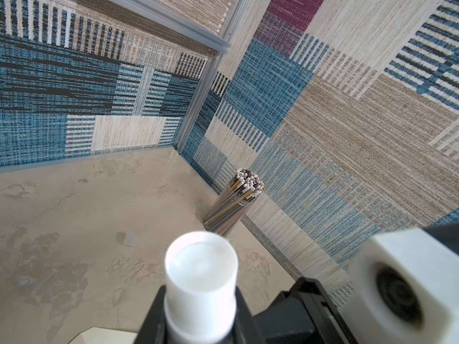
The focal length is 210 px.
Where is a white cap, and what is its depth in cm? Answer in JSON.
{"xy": [202, 259], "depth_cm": 6.6}
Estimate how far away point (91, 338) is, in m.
0.321
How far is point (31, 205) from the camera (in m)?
0.420
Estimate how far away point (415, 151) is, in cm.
44.8
